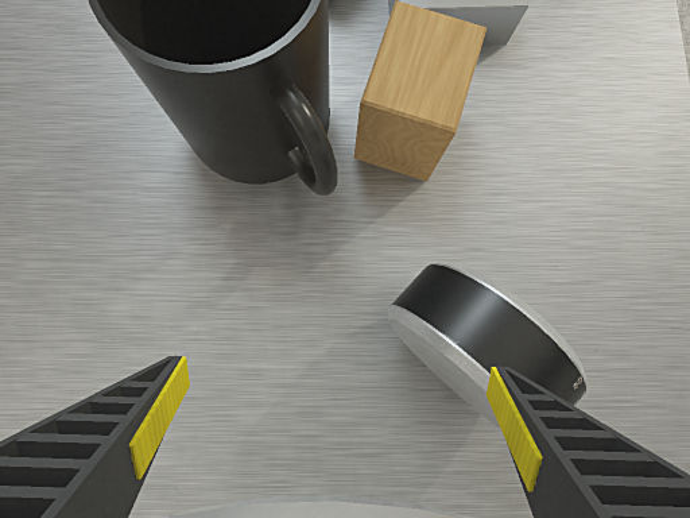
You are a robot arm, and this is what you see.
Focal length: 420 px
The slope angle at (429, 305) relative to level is 50 deg.
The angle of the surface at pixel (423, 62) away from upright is 90 deg.
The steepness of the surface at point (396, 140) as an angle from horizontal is 90 deg.
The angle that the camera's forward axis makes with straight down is 11 deg.
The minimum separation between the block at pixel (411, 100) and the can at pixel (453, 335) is 5.7cm.
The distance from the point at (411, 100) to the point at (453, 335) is 10.7cm.
